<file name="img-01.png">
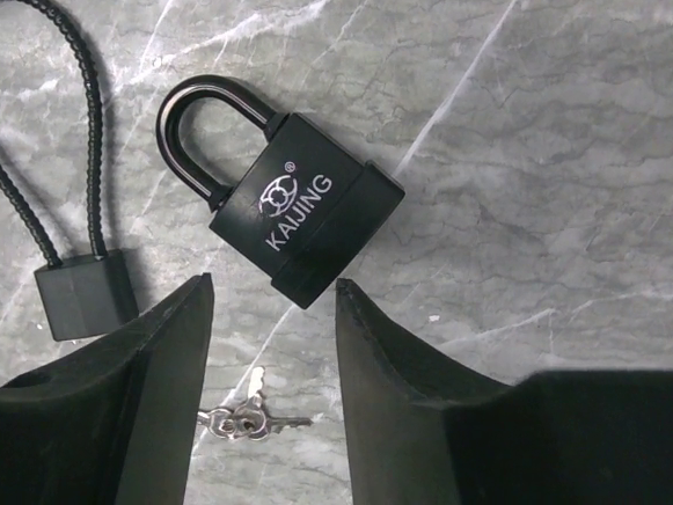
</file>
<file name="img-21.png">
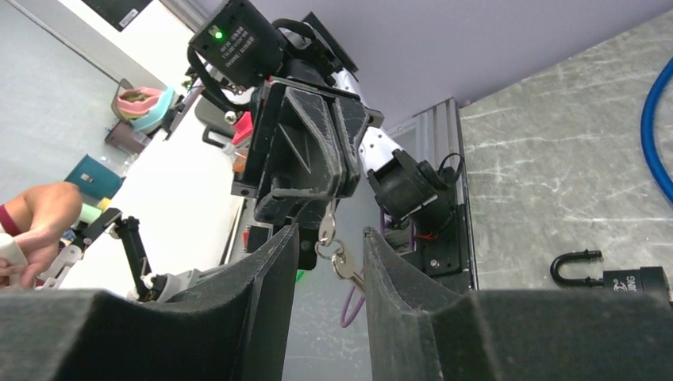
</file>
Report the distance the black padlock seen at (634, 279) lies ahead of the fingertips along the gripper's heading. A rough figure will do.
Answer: The forward distance from the fingertips along the gripper's axis to the black padlock seen at (634, 279) is 7 centimeters.
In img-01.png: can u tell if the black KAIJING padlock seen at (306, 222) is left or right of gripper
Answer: Compared with the jaws, the black KAIJING padlock seen at (306, 222) is off to the right.
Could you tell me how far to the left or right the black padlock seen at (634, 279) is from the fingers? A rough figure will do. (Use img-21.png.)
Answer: The left-right offset of the black padlock seen at (634, 279) with respect to the end effector is 29 centimeters right.
